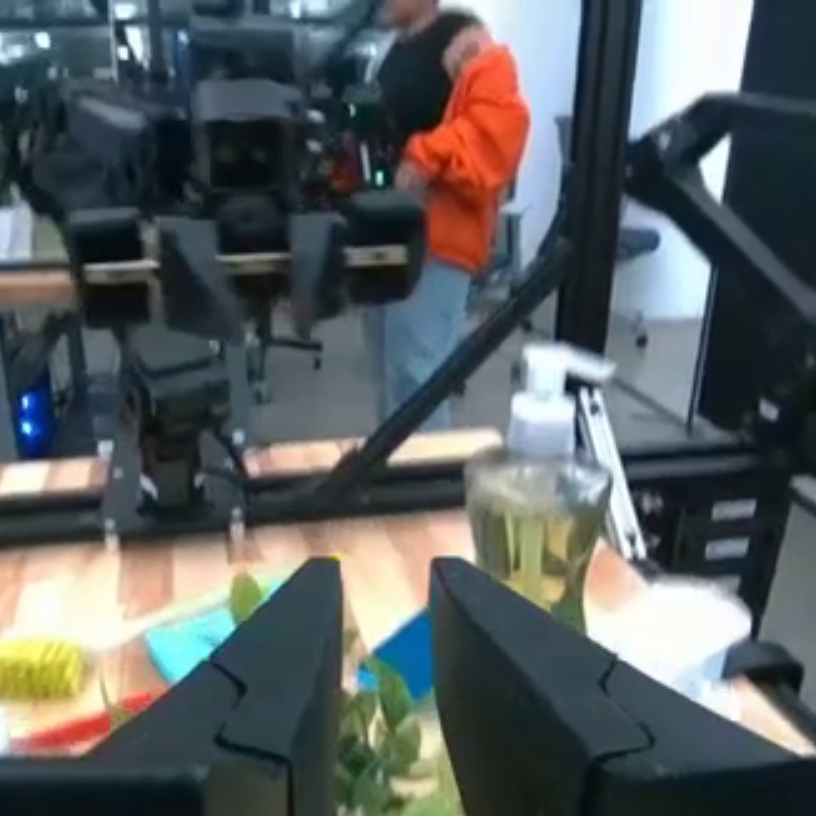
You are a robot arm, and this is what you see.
| the bottle near (536,484) fingertip range (mm) | 251 |
